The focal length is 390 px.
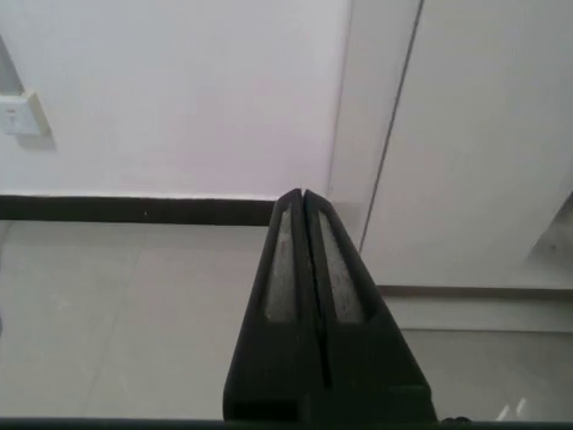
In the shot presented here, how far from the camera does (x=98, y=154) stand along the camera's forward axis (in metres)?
0.755

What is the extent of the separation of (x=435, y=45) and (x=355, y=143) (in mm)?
201

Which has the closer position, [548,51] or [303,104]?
[548,51]

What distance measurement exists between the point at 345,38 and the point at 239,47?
173 mm

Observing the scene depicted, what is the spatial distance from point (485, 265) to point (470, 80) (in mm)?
317

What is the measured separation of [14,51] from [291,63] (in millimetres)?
460

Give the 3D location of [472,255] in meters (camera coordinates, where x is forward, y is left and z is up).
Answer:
(0.586, -0.273, -0.059)

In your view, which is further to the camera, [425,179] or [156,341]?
[156,341]

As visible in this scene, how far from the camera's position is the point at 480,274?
61.8 cm

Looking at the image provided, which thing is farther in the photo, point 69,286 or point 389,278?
point 69,286

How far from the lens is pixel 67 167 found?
77.2 centimetres

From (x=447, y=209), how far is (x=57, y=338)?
0.676 m

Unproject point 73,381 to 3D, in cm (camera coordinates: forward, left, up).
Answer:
(62.6, 35.3, -27.6)

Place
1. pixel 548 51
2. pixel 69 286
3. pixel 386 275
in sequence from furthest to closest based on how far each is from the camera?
pixel 69 286 > pixel 386 275 > pixel 548 51

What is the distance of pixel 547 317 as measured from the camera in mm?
761

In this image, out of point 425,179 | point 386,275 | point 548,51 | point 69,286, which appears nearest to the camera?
point 548,51

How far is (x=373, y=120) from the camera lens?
0.468 meters

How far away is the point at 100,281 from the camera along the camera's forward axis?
757 mm

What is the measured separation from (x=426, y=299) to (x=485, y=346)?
130mm

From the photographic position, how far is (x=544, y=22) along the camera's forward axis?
36.8 cm

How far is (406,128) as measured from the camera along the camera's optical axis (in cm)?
43.3

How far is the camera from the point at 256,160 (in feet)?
2.557

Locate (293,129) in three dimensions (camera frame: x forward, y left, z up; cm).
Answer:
(73.7, -1.1, 16.0)
